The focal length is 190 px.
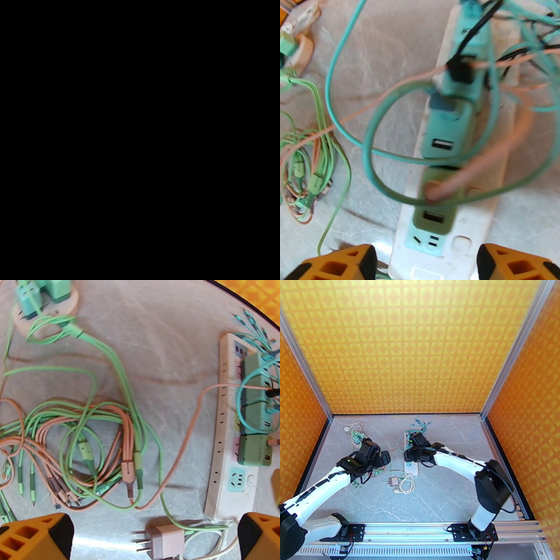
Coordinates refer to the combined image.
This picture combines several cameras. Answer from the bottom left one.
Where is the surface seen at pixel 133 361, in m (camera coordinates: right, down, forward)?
(-0.010, -0.079, 0.255)

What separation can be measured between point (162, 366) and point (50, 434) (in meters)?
0.173

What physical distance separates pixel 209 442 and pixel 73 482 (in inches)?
7.48

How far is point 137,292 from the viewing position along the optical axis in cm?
28.1

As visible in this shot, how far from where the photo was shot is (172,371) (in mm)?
269

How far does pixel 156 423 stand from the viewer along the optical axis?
249 millimetres

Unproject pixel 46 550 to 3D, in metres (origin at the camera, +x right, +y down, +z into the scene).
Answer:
(-0.042, 0.055, 0.061)

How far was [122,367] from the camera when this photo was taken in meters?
0.248

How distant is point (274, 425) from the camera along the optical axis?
319 millimetres

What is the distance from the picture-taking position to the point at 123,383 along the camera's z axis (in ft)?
0.790

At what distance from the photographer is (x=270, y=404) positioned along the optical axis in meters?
0.211

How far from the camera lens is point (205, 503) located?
0.814 ft

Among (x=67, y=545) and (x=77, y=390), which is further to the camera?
(x=77, y=390)

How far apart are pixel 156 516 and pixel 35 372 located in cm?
24.3

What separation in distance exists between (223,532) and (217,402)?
20.8 centimetres

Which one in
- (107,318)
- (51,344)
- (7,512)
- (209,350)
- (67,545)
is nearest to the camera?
(67,545)

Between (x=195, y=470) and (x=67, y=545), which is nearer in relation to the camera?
(x=67, y=545)

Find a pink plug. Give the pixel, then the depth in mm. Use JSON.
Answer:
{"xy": [164, 540], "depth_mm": 196}
